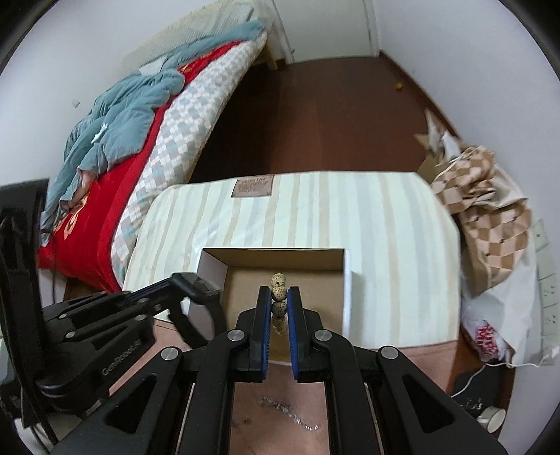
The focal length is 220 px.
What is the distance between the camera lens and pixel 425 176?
607 mm

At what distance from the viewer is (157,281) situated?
0.348 m

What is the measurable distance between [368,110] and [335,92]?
318 millimetres

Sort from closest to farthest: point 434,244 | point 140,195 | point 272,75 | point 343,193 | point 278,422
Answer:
point 278,422
point 434,244
point 343,193
point 140,195
point 272,75

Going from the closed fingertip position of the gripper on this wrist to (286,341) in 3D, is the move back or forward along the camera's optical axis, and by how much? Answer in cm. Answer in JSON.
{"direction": "forward", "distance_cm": 12.2}

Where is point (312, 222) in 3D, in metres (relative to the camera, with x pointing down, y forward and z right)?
(-0.022, 0.313, 0.050)

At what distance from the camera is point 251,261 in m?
0.283

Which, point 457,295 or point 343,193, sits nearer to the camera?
point 457,295

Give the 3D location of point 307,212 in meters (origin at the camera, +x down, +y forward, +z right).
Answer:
(-0.038, 0.322, 0.044)

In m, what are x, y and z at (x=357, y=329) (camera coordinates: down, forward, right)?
(0.111, 0.235, 0.096)

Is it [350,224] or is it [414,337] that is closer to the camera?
[414,337]

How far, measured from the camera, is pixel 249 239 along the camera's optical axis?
1.082 feet

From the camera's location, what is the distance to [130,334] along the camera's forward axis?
86mm

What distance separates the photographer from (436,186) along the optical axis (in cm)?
50.1

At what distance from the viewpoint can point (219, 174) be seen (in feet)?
3.602

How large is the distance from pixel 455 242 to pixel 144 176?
2.214 feet

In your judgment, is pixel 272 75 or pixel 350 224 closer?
pixel 350 224

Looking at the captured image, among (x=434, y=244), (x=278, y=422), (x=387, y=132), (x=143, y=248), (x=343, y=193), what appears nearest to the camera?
(x=278, y=422)

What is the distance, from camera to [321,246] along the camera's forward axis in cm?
29.4

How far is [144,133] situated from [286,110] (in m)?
0.963

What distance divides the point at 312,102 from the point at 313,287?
1333mm

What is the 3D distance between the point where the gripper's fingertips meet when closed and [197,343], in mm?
104

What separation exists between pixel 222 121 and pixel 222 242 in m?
1.350

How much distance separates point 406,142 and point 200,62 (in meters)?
1.238

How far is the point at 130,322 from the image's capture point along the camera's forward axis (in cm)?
9.6

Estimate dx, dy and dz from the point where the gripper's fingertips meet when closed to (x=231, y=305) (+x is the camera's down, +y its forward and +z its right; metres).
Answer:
(0.059, 0.163, -0.068)

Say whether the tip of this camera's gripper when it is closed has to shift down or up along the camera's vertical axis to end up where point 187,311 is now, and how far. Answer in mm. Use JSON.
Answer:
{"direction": "down", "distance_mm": 50}
